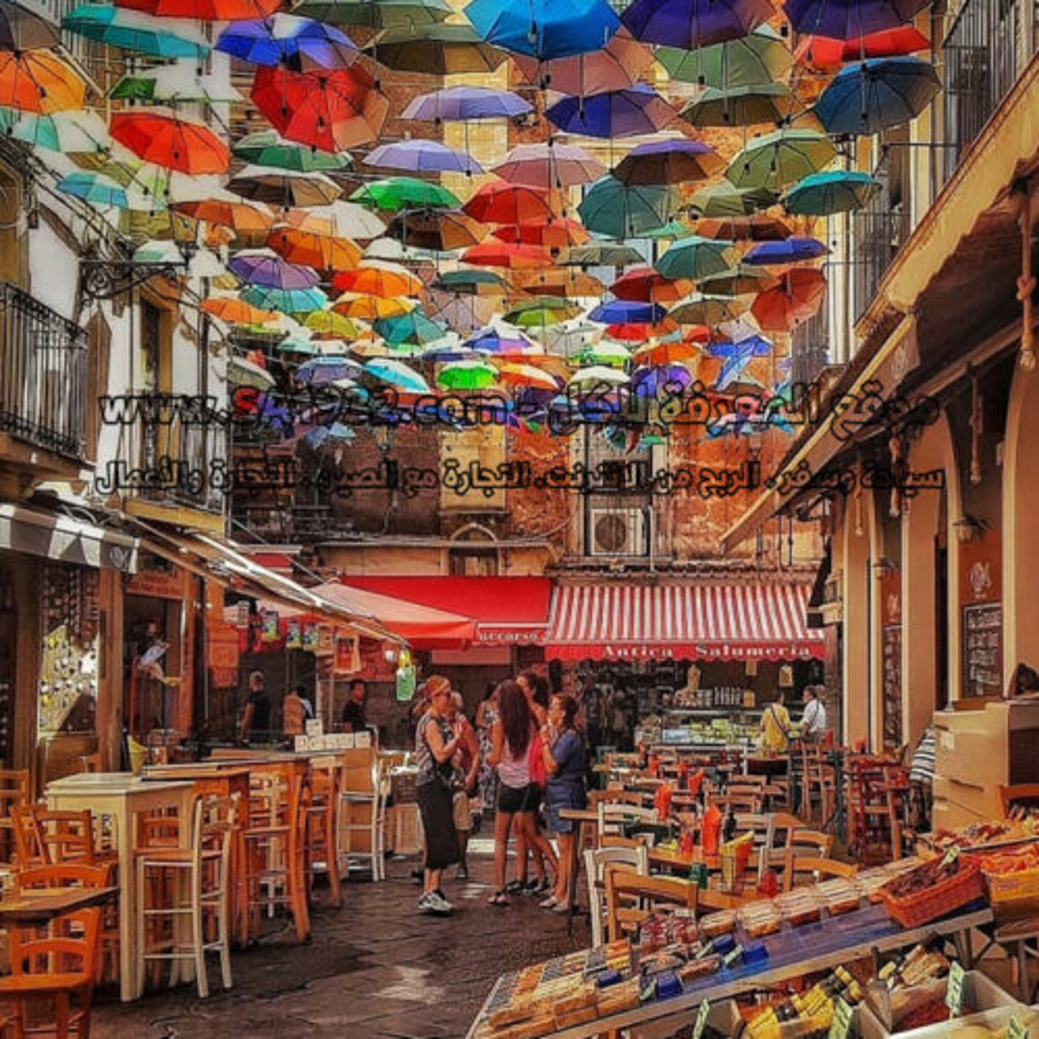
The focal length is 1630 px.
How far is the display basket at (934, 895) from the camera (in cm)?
452.7
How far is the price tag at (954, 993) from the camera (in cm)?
403.1
